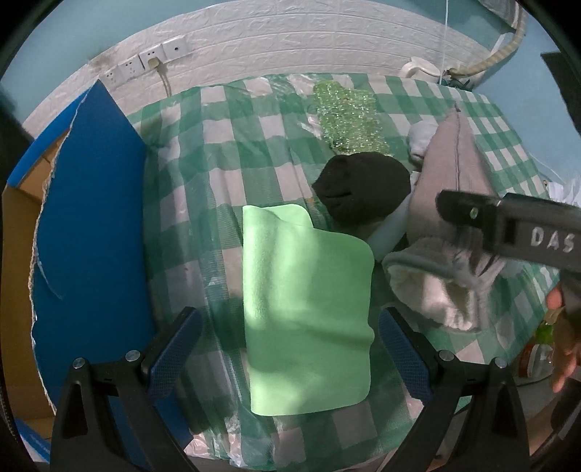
Less than 13 cm from the camera: is that where the point at (173, 173) is? Write 1 for yes and 0 for no.
0
Less than 30 cm from the camera: is that where the point at (256, 167) is? Write 1 for yes and 0 for no.
1
Less than 8 cm from the camera: is that where the point at (343, 383) is? Write 1 for yes and 0 for no.
0
Less than 33 cm from the camera: is that where the point at (234, 133) is? Write 1 for yes and 0 for no.
1
Less than 40 cm from the camera: is that where the point at (417, 117) is? Write 1 for yes and 0 for no.
1
